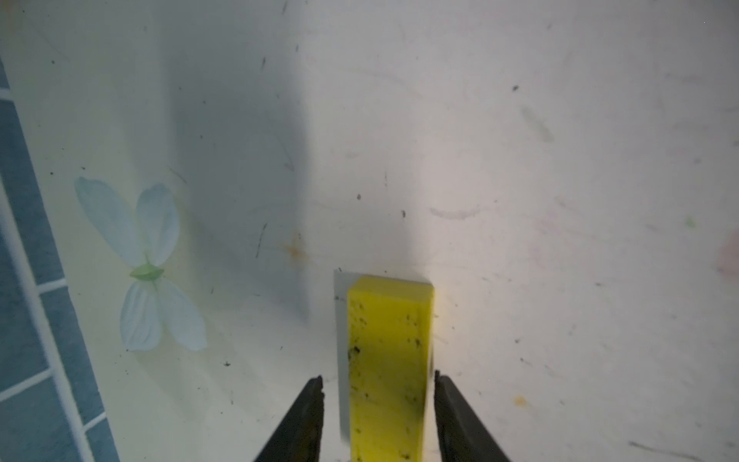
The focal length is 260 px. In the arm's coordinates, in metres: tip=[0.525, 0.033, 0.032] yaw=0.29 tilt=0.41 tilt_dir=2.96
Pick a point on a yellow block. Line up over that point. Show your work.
Yellow block: at (389, 340)
Spot straight below the gripper: (374, 387)
Error right in the image ≈ 0.005 m
Error up in the image ≈ 0.021 m
Image right, in the arm's axes = (cos(yaw), sin(yaw)) = (cos(0.29), sin(0.29)) = (0.958, 0.286)
Image up, in the arm's axes = (-sin(yaw), cos(yaw)) = (-0.286, 0.958)
Move = error right × image right + error up × image up = 0.005 × (0.958, 0.286) + 0.021 × (-0.286, 0.958) = (-0.001, 0.022) m
Goal = tip + move = (0.525, 0.033) + (-0.001, 0.022) = (0.524, 0.055) m
Distance to move = √((-0.001)² + 0.022²) = 0.022 m
Already lined up (within 0.02 m)? 0.022 ≥ 0.02, so no
